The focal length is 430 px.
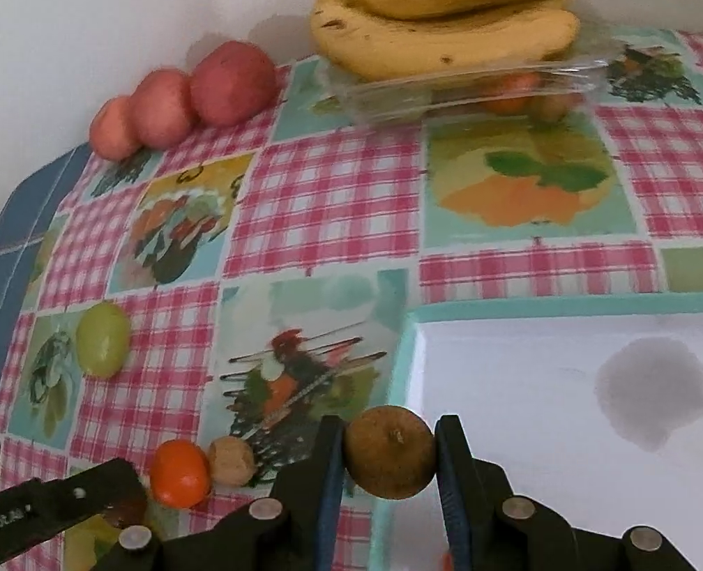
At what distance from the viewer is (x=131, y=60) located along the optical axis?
0.388m

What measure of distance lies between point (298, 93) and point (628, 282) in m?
0.298

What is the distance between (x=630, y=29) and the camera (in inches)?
10.49

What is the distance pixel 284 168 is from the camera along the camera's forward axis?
290mm

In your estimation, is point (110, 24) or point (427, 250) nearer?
point (427, 250)

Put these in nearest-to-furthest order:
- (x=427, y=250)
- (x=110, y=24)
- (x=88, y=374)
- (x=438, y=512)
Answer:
(x=438, y=512), (x=427, y=250), (x=88, y=374), (x=110, y=24)

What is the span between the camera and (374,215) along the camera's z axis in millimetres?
238

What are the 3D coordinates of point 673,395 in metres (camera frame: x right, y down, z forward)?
(0.139, 0.045, 0.142)

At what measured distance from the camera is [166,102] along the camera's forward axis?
0.336m

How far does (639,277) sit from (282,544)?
188 millimetres

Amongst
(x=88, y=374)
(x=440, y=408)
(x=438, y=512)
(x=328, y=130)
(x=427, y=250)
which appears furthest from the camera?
(x=328, y=130)

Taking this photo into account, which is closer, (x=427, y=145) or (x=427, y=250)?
(x=427, y=250)

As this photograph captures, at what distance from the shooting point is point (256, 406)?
21.2 centimetres

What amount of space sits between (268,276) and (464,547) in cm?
19.7

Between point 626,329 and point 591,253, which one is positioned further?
point 591,253

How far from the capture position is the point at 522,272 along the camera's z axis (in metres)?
0.193

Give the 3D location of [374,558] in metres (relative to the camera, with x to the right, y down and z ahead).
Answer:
(0.007, 0.098, 0.132)

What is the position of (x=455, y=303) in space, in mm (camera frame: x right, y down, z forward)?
(42, 7, 169)

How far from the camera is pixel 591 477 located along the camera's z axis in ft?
0.461

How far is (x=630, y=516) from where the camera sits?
126 mm

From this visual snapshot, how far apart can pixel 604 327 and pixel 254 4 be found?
0.390 m

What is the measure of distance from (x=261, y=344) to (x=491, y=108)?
0.659 feet

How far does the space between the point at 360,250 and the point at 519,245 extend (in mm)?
83
